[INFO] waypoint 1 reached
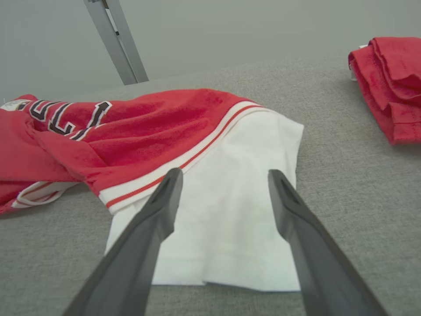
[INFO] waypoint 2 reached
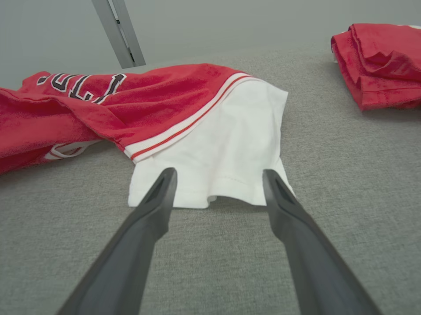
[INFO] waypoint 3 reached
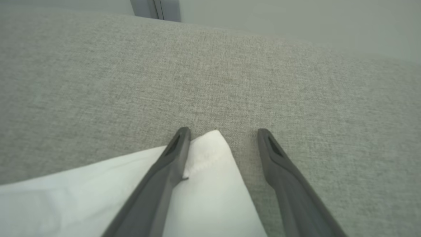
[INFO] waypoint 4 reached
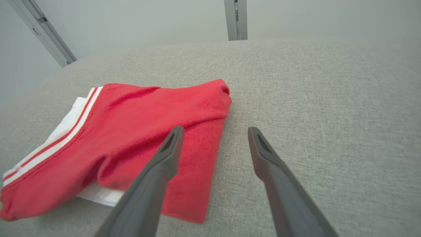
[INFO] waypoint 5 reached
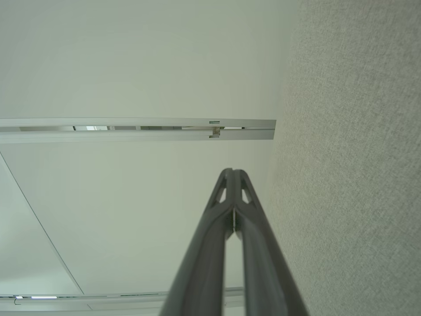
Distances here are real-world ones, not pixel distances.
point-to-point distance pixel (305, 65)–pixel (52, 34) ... 64 cm
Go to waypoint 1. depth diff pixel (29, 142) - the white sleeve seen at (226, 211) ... 5 cm
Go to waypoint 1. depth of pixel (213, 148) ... 15 cm
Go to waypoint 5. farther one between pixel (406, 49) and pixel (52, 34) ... pixel (52, 34)
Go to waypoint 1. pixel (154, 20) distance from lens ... 55 cm
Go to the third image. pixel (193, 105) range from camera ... 12 cm
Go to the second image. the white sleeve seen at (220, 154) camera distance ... 16 cm
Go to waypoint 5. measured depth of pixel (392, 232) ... 14 cm
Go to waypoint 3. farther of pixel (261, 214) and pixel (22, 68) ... pixel (22, 68)
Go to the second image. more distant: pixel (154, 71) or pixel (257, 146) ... pixel (154, 71)
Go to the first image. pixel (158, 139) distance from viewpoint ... 17 cm
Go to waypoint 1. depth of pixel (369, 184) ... 14 cm
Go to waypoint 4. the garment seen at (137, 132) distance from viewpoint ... 16 cm
